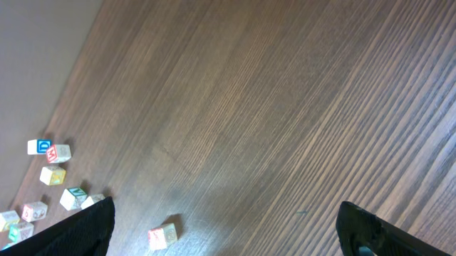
Input: How far away along the pointing direction is the red-faced cube seen at (162, 235) from the gripper fingertips?
A: 17.8 centimeters
B: 37.6 centimeters
Output: A
Input: In gripper terms, how much left/right and up/down until the tool tip points at the red-faced cube seen at (162, 235)?
A: right by 9.8 centimeters; up by 22.3 centimeters
B: left by 9.8 centimeters; down by 22.3 centimeters
C: right by 9.8 centimeters; down by 22.3 centimeters
D: left by 9.8 centimeters; up by 22.3 centimeters
Output: B
